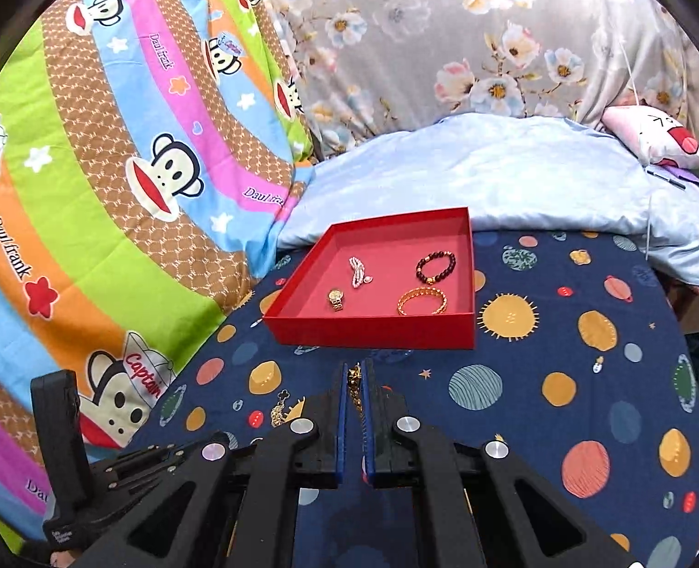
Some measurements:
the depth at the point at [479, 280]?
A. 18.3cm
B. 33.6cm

B.

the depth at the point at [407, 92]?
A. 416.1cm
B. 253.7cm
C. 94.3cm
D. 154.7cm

C.

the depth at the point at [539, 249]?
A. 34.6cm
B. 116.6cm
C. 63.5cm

A.

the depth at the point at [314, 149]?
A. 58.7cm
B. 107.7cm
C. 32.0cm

B.

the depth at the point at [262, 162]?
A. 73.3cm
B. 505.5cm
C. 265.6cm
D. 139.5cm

A.

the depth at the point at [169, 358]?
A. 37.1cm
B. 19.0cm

A.

